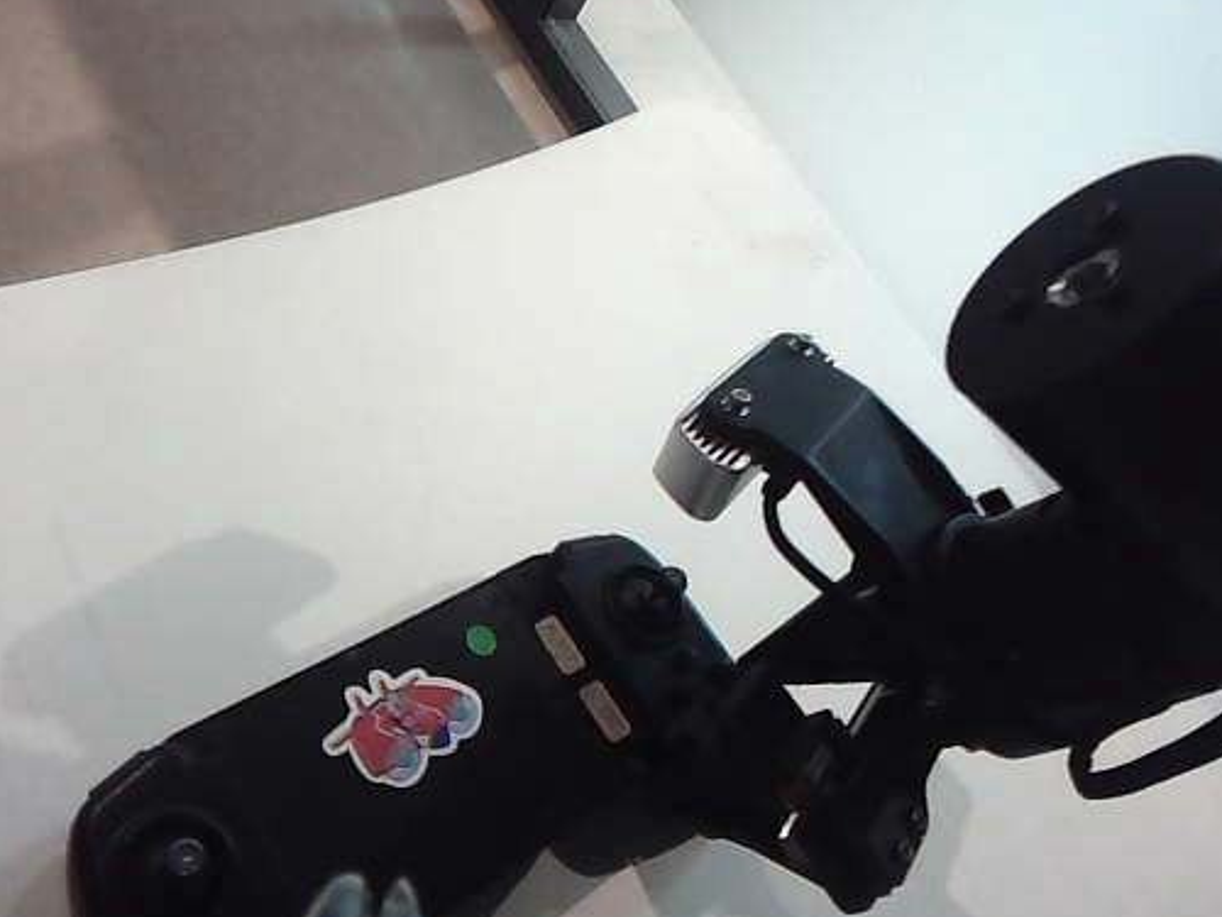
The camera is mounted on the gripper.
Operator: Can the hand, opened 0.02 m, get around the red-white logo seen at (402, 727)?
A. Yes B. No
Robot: B
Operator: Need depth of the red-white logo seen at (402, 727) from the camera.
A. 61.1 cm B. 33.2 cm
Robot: B
